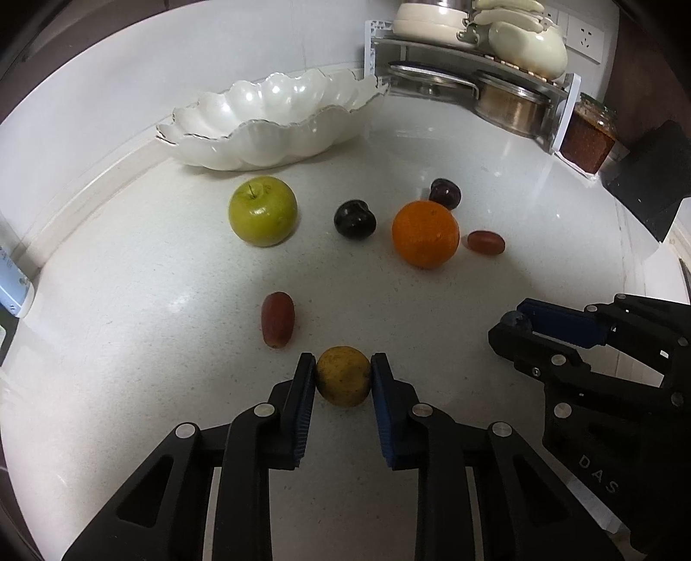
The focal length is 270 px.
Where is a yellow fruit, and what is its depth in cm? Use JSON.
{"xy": [343, 382], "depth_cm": 10.4}
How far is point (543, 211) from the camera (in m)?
0.214
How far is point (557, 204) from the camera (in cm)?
22.5
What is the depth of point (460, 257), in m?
0.178
